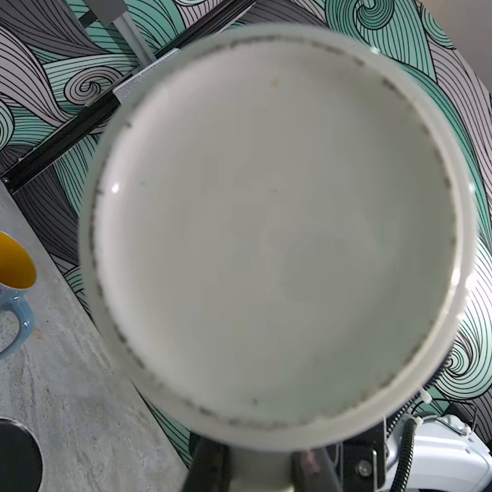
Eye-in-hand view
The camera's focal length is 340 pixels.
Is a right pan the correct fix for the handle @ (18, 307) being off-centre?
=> no
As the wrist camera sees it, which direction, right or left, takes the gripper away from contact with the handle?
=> right
